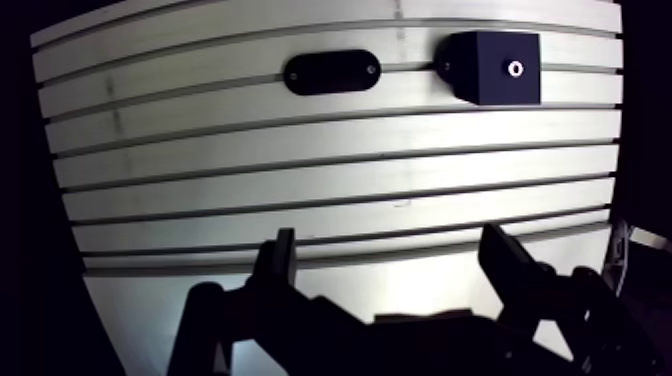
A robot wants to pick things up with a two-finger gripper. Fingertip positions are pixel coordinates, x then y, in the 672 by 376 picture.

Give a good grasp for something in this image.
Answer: [[489, 24], [492, 109]]

